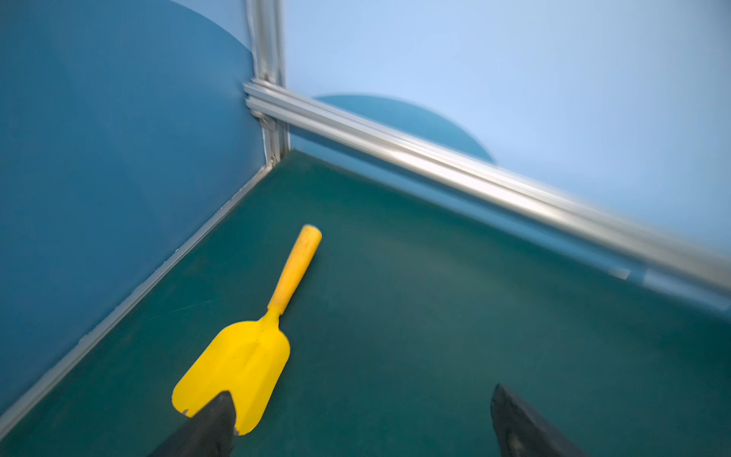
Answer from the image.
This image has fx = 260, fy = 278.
Prompt: How far does the yellow plastic trowel located at (253, 347) lie from the point of view of this shot? Roughly is fine.
Response: approximately 228 mm

Prompt: what depth is the point at (81, 374) at
Roughly is fine.
Response: approximately 204 mm

Prompt: What's the camera depth reading for the point at (531, 187)? Roughly is fine.
Response: approximately 349 mm

Prompt: Who is nearer to the camera, the point at (340, 39) or the point at (158, 162)?
Response: the point at (158, 162)

Prompt: Distance between the point at (454, 39) and the yellow plastic trowel located at (253, 347) please
Roughly is fine.
Response: approximately 389 mm

Prompt: Straight-line distance, the point at (340, 39) to the point at (445, 37)? Roughly is fine.
Response: approximately 138 mm

Prompt: please estimate depth for the point at (454, 39)
Roughly is fine.
Response: approximately 310 mm

Prompt: Find the distance between the point at (133, 216) and the camera. Roughly is fine.
Response: approximately 278 mm

